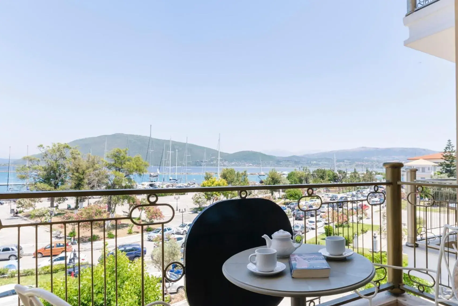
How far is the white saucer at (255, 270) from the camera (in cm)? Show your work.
Edges: (247, 268), (286, 266)
Real size ≈ 14.7 cm
Apparent size = √((286 - 247)² + (268 - 266)²) = 39 px
Focal length ≈ 280 px
Distance = focal length × real size / apparent size = 280 × 14.7 / 39 = 105.5 cm
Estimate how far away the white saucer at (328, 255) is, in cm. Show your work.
Edges: (318, 252), (353, 253)
Real size ≈ 15.4 cm
Apparent size = √((353 - 318)² + (253 - 252)²) = 35 px
Distance = focal length × real size / apparent size = 280 × 15.4 / 35 = 123.2 cm
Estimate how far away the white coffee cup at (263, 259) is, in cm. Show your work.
Edges: (249, 259), (276, 259)
Real size ≈ 10.4 cm
Apparent size = 276 - 249 = 27 px
Distance = focal length × real size / apparent size = 280 × 10.4 / 27 = 107.9 cm
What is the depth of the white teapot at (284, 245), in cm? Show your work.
Edges: (265, 242), (302, 242)
Real size ≈ 16.3 cm
Apparent size = 302 - 265 = 37 px
Distance = focal length × real size / apparent size = 280 × 16.3 / 37 = 123.4 cm
